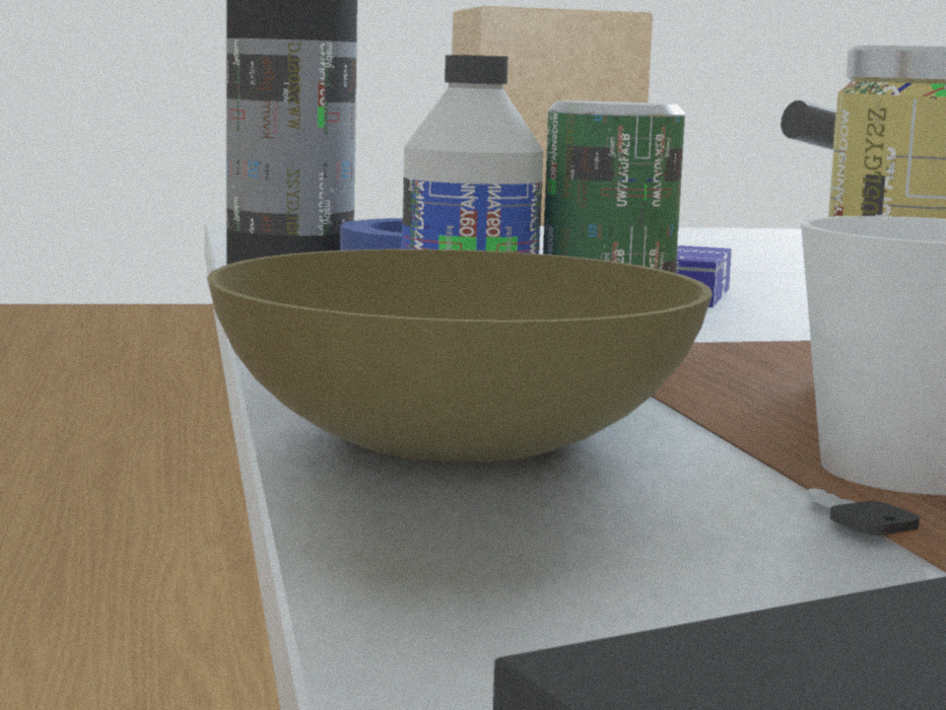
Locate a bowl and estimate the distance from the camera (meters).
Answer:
(457, 363), 0.470 meters

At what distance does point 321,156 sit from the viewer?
851mm

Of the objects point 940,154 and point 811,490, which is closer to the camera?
point 811,490

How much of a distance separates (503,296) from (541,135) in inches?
98.37

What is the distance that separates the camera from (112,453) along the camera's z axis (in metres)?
3.097

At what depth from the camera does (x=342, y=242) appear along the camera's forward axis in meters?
0.831

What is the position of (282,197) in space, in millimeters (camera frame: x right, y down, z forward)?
(-109, -90, 849)

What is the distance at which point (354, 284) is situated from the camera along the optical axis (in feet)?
2.066

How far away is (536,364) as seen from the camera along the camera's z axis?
1.555ft

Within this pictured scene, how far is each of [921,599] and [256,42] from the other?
0.590 meters

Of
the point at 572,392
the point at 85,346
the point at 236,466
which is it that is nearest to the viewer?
the point at 572,392

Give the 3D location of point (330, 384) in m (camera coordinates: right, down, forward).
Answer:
(-0.047, 0.010, 0.488)

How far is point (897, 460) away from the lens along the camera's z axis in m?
0.500

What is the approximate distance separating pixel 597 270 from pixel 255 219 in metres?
0.294

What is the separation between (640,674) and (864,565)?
0.513 feet

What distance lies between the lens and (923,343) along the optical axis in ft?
1.588

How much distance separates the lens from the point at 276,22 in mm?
830

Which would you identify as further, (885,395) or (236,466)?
(236,466)
